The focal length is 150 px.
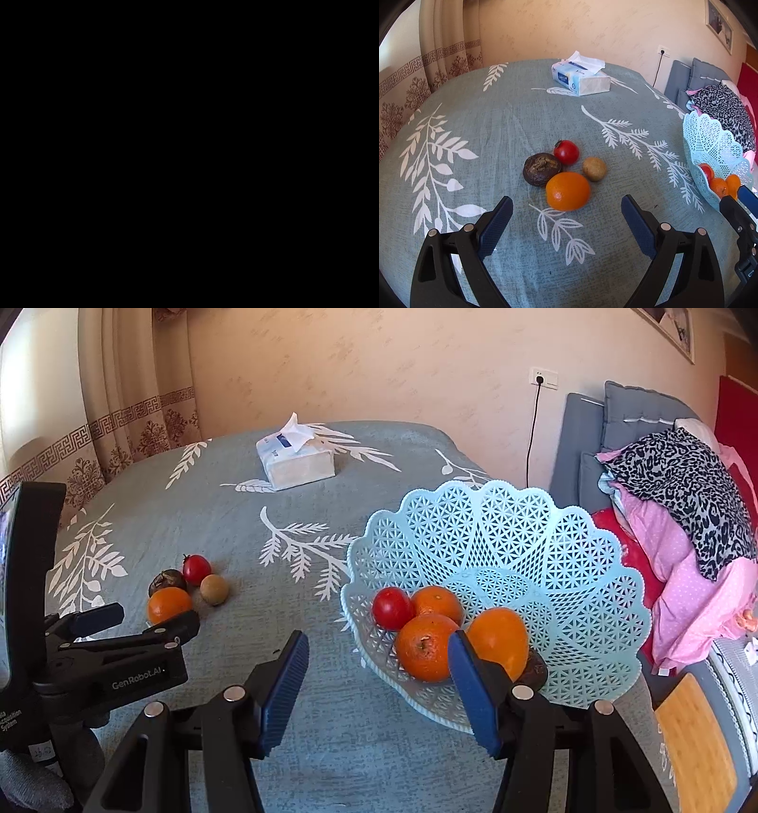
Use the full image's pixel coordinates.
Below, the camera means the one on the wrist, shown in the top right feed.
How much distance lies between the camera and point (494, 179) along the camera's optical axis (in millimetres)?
152

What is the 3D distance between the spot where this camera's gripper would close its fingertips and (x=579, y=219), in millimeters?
29

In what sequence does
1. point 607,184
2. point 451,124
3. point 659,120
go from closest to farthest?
point 607,184 < point 451,124 < point 659,120

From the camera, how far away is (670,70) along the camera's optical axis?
102.0cm

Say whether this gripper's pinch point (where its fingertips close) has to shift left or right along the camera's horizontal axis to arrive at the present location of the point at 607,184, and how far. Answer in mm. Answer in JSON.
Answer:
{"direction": "right", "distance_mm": 47}

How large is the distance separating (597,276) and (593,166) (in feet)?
0.363

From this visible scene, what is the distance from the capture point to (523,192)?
14.6 centimetres

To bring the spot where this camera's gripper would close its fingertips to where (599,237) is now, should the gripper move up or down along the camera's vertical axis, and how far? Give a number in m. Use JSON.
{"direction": "down", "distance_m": 0.041}

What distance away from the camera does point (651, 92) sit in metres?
0.363

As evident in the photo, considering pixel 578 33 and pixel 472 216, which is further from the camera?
pixel 578 33

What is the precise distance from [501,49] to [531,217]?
110.5 cm

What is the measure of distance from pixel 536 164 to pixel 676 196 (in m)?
0.182

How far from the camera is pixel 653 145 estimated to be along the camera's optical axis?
0.685 ft

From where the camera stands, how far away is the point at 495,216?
3.14 inches

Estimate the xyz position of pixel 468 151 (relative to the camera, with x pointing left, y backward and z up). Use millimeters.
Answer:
(140, -174, 6)

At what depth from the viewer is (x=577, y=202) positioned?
0.406 feet

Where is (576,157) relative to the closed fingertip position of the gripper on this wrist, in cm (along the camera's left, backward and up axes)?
(-1.1, -3.7, 3.3)

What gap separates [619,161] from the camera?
18.2 centimetres

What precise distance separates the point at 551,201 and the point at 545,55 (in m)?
1.070

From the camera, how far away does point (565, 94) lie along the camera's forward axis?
0.285 m

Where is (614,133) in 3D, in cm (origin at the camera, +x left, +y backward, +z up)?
(-7.4, -21.6, 3.6)

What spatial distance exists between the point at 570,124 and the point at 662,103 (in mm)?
289

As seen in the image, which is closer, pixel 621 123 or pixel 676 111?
pixel 621 123

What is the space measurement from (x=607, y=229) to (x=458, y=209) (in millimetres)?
159

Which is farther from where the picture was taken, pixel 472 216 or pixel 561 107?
pixel 561 107

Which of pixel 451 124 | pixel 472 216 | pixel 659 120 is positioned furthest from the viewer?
pixel 659 120

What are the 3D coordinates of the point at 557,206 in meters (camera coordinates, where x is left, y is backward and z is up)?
(0.008, -0.121, -0.043)
